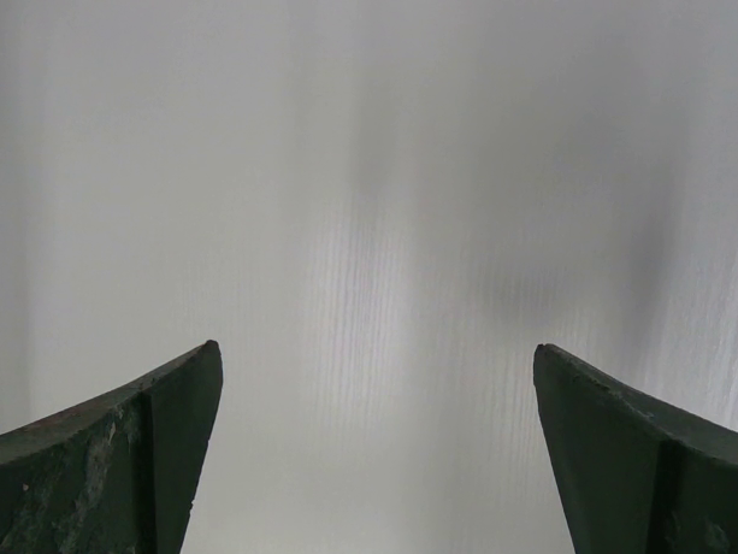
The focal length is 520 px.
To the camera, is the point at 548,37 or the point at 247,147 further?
the point at 247,147

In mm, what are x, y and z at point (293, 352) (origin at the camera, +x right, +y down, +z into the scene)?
(-45, 45, 314)

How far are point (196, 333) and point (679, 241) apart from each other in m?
0.290

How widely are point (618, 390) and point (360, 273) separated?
191mm

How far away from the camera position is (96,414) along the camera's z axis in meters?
0.093

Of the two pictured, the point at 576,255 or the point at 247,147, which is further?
the point at 247,147

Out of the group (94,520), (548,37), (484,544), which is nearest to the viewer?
(94,520)

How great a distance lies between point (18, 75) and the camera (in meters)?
0.439

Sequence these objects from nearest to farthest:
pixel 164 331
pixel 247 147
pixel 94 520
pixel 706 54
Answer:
pixel 94 520 → pixel 706 54 → pixel 247 147 → pixel 164 331

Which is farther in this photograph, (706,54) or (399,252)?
(399,252)

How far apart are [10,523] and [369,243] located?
8.87 inches

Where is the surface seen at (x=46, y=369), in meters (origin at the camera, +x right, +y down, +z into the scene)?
(-0.279, 0.080, 0.456)

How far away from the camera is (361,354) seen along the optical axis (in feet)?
0.950

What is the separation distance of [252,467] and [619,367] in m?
0.236

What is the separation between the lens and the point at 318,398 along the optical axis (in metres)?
0.308

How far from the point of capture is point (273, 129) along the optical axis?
0.308m

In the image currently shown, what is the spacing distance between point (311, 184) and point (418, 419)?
0.143 m

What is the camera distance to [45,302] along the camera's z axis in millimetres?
448

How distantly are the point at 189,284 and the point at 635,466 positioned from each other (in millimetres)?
317

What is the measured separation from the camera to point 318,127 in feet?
0.958

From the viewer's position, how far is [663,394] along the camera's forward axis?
0.214 meters

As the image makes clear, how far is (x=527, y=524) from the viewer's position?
0.249 metres

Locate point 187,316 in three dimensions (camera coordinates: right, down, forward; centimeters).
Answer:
(-12.4, 2.7, 35.9)
